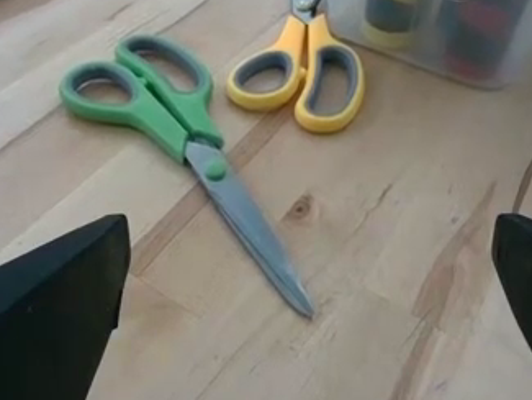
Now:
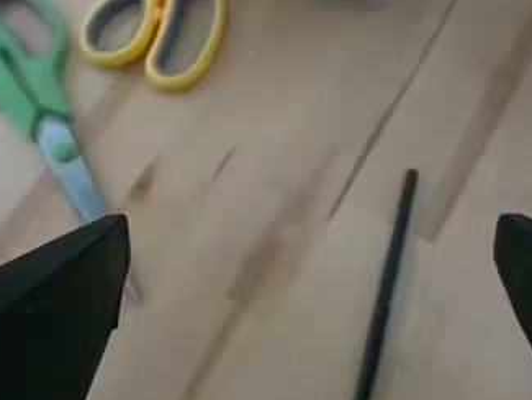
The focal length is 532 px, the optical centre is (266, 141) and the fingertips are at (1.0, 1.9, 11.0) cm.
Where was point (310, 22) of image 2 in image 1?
[438, 94]
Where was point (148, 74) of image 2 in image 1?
[298, 115]
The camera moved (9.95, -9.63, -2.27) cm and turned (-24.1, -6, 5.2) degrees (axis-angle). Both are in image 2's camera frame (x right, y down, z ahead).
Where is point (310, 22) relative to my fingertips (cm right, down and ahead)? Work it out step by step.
Same point in image 1: (438, 94)
Lens distortion: small
With the camera's turn undone = (438, 94) rotated by (24.1, 6, -5.2) degrees = (517, -187)
Parallax in y = -187 - 22 = -209 px
Pixels from centre = -187 - 141 = -328 px
Depth = (focal length · move down - pixels from centre · move ahead) / parallax = (532 · (-9.63) - (-328) · (-2.27)) / (-209) = (-5123.16 - 744.56) / (-209) = -5867.72 / (-209) = 28.1 cm
Right of the camera = (x - centre x) · depth / focal length = (310 - 266) · 28.1 / 532 = 2.3 cm
Down from the camera = (y - centre y) · depth / focal length = (22 - 141) · 28.1 / 532 = -6.3 cm
From the fingertips = (right, down, depth) - fingertips = (2.3, -6.3, 28.1) - (1.0, 1.9, 11.0) = (1.3, -8.2, 17.1) cm
Between the fingers? no
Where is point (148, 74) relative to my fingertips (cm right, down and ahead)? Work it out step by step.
Same point in image 1: (298, 115)
Lens distortion: small
With the camera's turn undone = (298, 115) rotated by (24.1, 6, -5.2) degrees = (349, -137)
Parallax in y = -137 - 74 = -211 px
Pixels from centre = -137 - 141 = -278 px
Depth = (focal length · move down - pixels from centre · move ahead) / parallax = (532 · (-9.63) - (-278) · (-2.27)) / (-211) = (-5123.16 - 631.06) / (-211) = -5754.22 / (-211) = 27.3 cm
Right of the camera = (x - centre x) · depth / focal length = (148 - 266) · 27.3 / 532 = -6.1 cm
Down from the camera = (y - centre y) · depth / focal length = (74 - 141) · 27.3 / 532 = -3.4 cm
From the fingertips = (right, down, depth) - fingertips = (-6.1, -3.4, 27.3) - (1.0, 1.9, 11.0) = (-7.1, -5.3, 16.3) cm
Between the fingers? no
